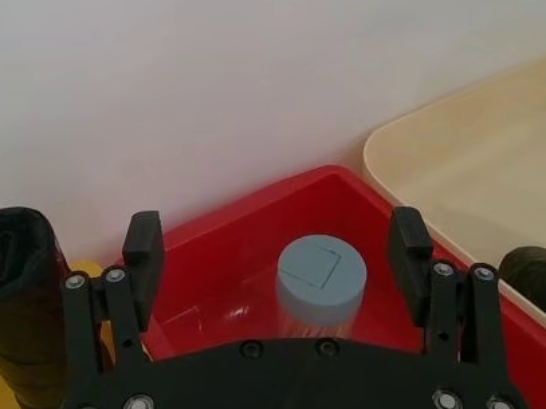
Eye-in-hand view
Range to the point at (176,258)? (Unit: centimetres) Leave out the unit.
33
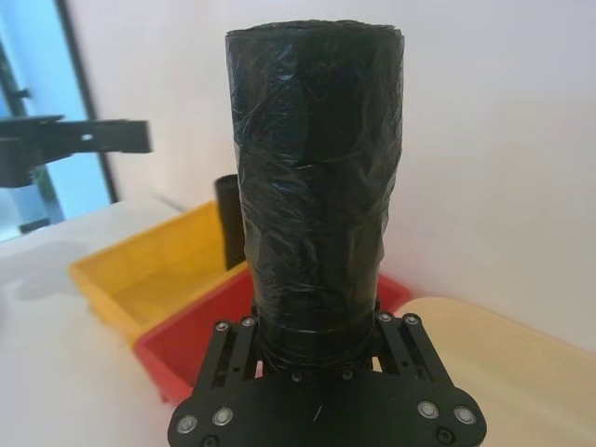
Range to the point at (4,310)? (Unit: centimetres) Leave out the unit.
48
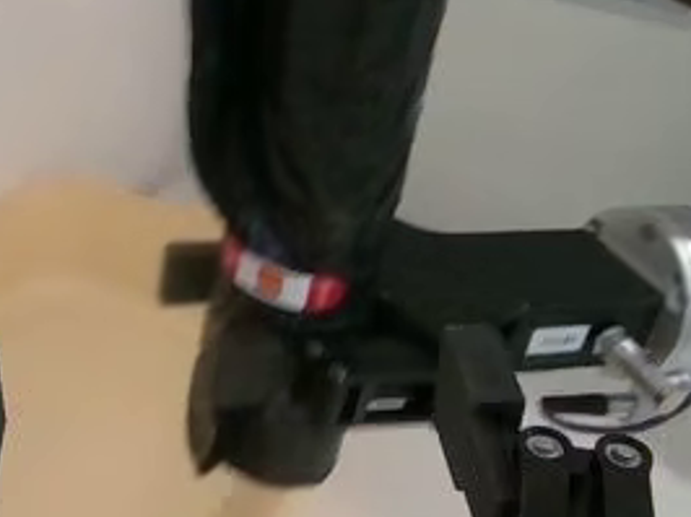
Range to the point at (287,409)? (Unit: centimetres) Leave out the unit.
29
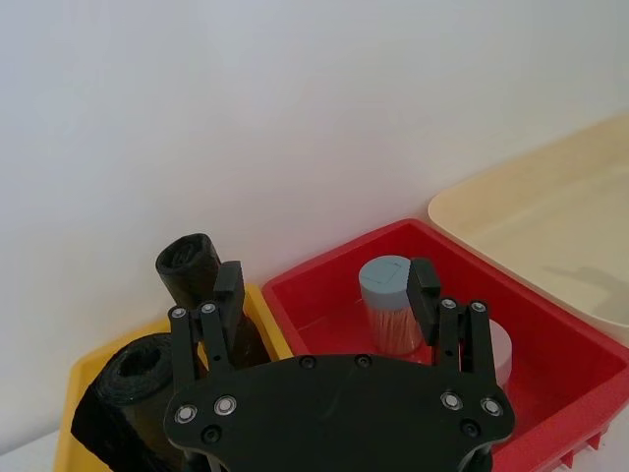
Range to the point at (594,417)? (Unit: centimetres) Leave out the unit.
21
